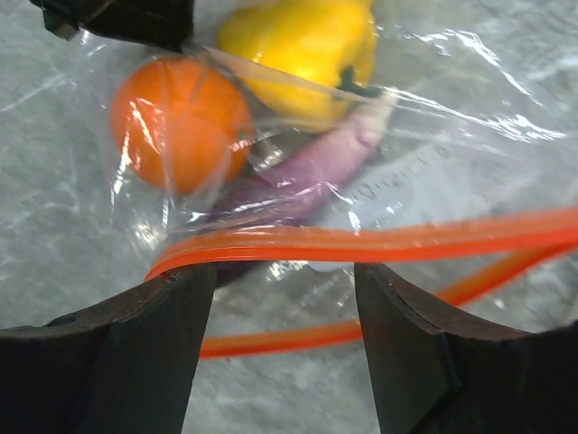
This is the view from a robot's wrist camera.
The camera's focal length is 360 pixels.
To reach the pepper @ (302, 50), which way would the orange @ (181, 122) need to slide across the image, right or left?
Right

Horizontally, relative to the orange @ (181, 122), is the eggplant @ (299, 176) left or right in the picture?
Right

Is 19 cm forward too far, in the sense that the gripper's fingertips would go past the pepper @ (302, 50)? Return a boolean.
True

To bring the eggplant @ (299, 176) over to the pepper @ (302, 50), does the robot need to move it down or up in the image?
Up

